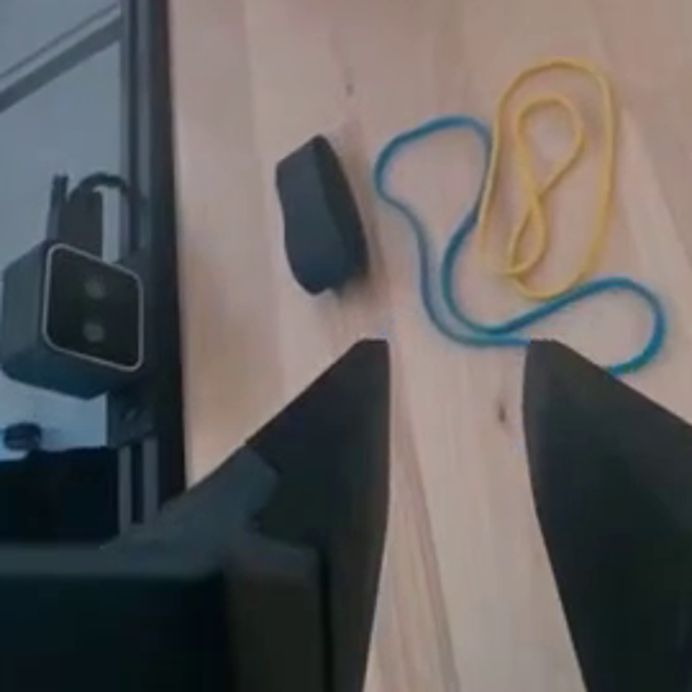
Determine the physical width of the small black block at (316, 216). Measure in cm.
2.7
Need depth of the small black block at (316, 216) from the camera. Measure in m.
0.291
